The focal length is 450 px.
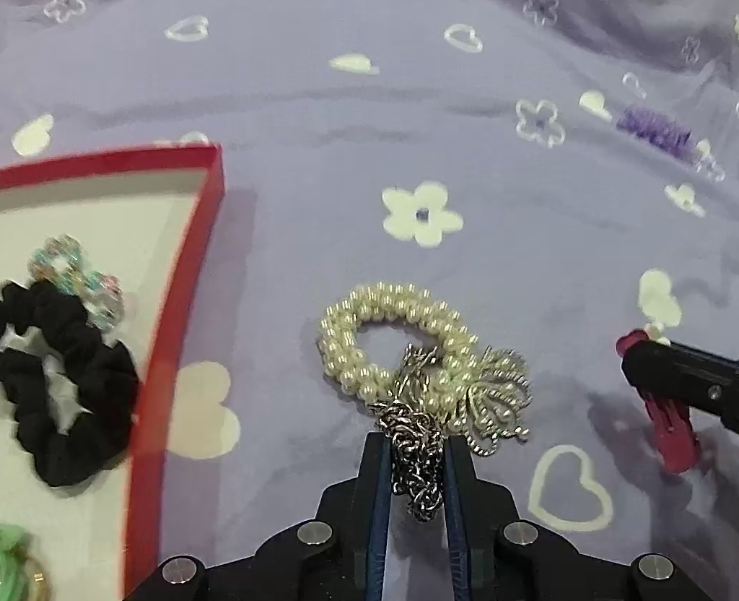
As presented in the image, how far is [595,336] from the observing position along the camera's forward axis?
193mm

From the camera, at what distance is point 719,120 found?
0.451 metres

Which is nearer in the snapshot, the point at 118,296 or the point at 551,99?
the point at 118,296

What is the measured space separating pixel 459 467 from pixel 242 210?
0.161m

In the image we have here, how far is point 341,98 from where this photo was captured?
0.886 ft

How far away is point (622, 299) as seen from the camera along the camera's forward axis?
21.2 centimetres

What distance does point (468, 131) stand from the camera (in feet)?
0.889

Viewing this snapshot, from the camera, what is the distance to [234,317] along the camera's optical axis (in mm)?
172

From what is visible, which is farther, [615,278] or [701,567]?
[615,278]

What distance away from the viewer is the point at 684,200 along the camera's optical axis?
0.293m

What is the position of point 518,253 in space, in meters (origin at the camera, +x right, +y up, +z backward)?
(0.075, 0.025, -0.218)

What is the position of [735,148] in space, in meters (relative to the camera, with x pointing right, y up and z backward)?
(0.523, 0.239, -0.459)

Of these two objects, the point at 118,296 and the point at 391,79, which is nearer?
the point at 118,296

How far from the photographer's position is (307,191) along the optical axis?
0.223m

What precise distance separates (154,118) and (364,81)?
0.143 meters

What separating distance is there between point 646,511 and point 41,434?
0.224m

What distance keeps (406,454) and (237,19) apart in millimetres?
348

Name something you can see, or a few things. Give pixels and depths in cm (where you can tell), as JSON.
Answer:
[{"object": "silver chain", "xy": [418, 474]}, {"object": "black scrunchie", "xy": [57, 384], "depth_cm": 13.9}, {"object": "purple bedspread", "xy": [364, 149], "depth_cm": 24.6}, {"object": "pearl bracelet", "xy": [396, 337]}]
